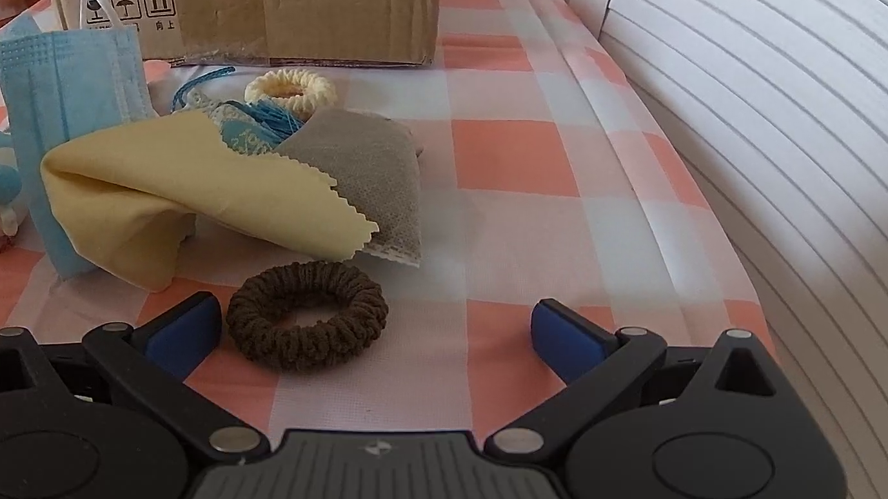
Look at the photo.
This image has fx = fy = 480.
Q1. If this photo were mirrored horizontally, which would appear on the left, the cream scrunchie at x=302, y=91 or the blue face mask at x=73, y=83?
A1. the cream scrunchie

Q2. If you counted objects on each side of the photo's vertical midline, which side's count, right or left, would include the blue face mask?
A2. left

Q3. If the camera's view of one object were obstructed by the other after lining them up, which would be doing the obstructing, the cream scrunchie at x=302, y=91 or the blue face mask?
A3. the blue face mask

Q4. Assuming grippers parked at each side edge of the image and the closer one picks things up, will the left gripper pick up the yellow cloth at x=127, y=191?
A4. yes

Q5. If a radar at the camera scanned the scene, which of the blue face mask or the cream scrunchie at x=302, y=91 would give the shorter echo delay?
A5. the blue face mask

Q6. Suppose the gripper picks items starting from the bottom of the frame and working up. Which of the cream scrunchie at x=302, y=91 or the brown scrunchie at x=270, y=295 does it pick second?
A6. the cream scrunchie

